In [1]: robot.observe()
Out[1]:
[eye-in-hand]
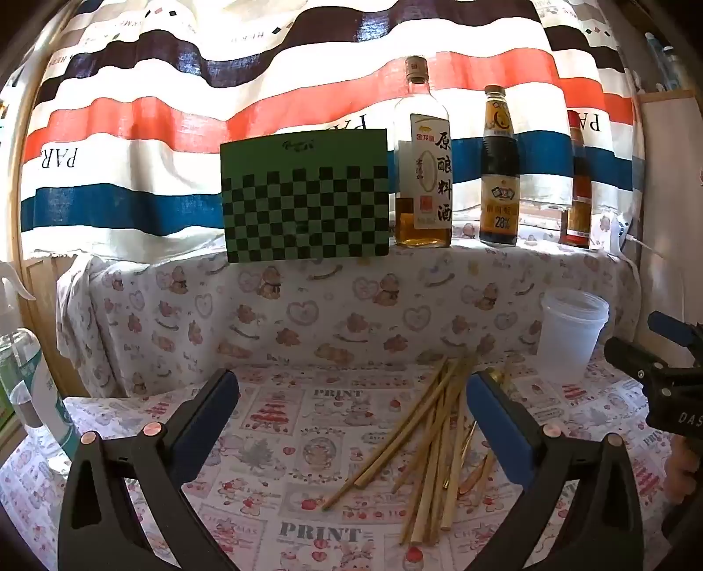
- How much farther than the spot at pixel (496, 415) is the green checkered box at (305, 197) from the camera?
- By about 18 centimetres.
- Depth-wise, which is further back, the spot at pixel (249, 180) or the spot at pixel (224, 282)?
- The spot at pixel (224, 282) is deeper.
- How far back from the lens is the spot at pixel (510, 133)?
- Its depth is about 28 centimetres.
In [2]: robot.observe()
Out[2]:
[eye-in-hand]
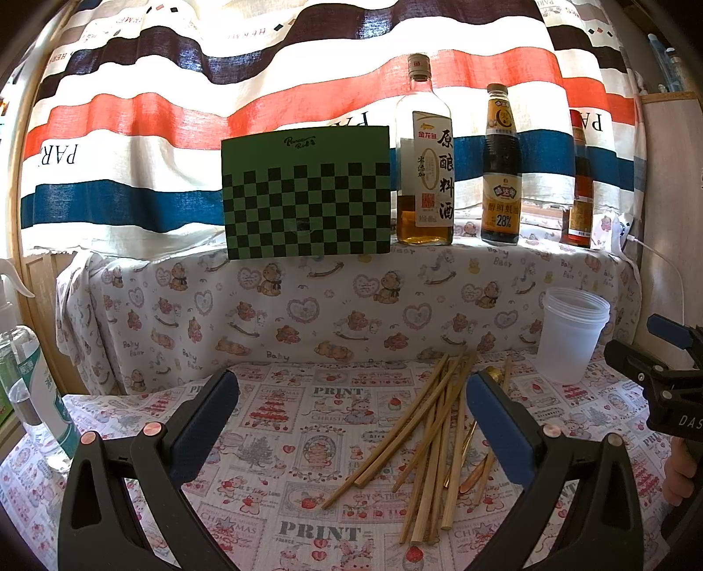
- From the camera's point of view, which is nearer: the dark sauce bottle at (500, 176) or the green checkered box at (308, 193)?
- The green checkered box is nearer.
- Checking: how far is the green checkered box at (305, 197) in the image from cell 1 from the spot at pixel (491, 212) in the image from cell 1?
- They're about 25 centimetres apart.
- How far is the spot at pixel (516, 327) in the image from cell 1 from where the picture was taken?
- It's about 33 centimetres away.
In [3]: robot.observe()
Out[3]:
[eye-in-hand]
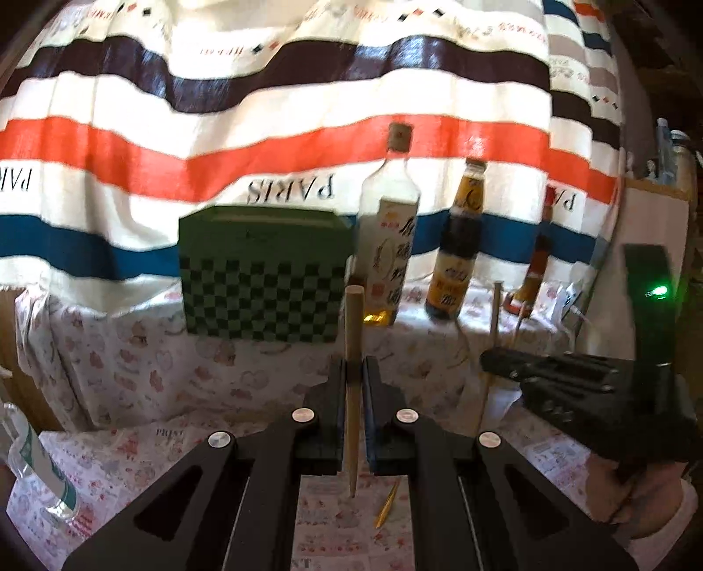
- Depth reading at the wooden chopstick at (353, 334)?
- 11 centimetres from the camera.
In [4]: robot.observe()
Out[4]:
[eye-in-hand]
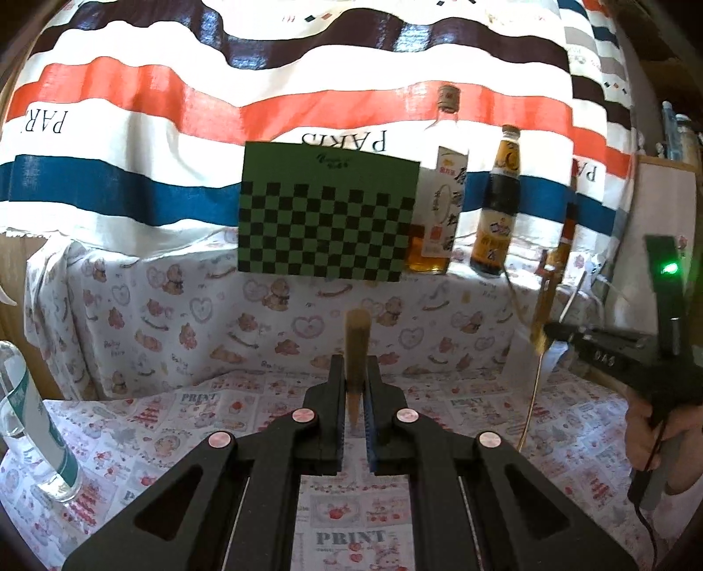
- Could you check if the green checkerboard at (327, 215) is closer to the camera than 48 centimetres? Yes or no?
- Yes
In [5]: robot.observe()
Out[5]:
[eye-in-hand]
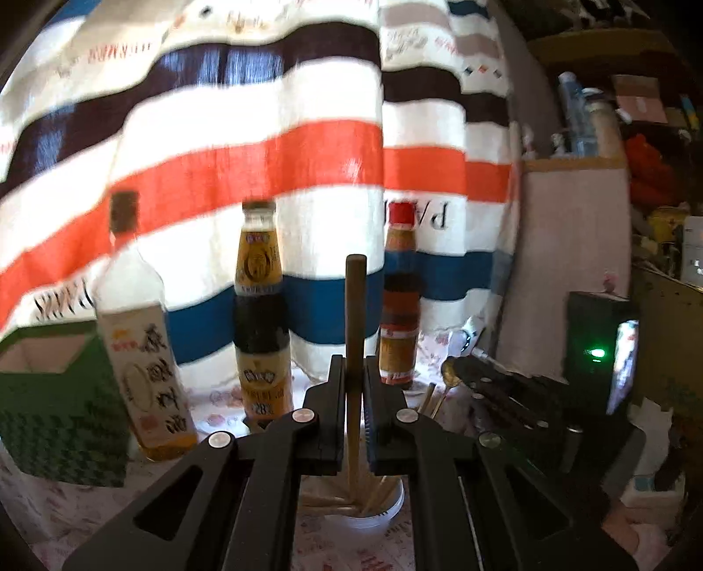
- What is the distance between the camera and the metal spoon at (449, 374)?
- The metal spoon at (449, 374) sits about 22 centimetres away.
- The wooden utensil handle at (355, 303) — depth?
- Maybe 9 centimetres.
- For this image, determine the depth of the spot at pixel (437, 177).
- Roughly 30 centimetres.
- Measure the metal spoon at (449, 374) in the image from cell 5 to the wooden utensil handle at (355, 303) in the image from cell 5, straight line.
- Looks like 17 centimetres.
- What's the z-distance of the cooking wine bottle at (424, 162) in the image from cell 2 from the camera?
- Depth: 27 centimetres.
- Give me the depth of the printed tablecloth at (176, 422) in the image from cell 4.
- 24 centimetres.
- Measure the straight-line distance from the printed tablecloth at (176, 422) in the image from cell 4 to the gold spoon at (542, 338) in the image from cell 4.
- Approximately 41 centimetres.
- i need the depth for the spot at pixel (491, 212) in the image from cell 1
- About 33 centimetres from the camera.
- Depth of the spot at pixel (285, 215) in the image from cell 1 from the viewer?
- About 26 centimetres.
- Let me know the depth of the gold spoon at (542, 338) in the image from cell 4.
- It's 22 centimetres away.
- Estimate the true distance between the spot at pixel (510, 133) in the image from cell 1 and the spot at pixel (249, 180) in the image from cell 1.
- Just about 35 centimetres.
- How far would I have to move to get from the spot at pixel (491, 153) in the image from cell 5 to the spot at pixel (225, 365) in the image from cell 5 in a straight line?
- It's about 46 centimetres.
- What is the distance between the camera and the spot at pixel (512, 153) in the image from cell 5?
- I'd estimate 31 centimetres.
